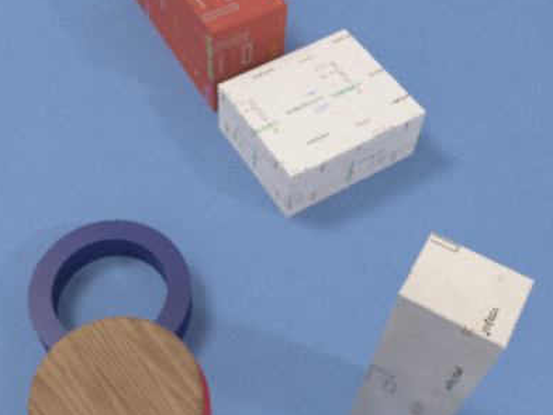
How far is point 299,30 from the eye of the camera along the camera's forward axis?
25.69 inches

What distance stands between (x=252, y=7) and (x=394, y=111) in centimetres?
12.7

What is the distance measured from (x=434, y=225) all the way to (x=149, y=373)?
0.894 feet

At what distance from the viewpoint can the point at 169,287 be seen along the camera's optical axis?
19.00 inches

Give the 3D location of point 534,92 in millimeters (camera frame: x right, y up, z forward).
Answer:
(207, 94, 624)

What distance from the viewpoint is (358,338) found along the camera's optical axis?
497mm

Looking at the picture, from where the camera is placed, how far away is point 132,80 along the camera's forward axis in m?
0.612

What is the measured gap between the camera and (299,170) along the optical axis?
50.6 centimetres

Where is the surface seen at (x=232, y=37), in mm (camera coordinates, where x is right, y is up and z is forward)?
(-32, 124, 539)

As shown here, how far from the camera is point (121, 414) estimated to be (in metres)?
0.335

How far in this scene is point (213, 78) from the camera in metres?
0.562

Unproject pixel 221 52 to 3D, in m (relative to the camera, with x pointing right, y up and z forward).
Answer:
(-0.041, 0.114, 0.545)

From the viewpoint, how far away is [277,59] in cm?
56.2

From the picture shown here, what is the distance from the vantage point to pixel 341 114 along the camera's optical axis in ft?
1.755
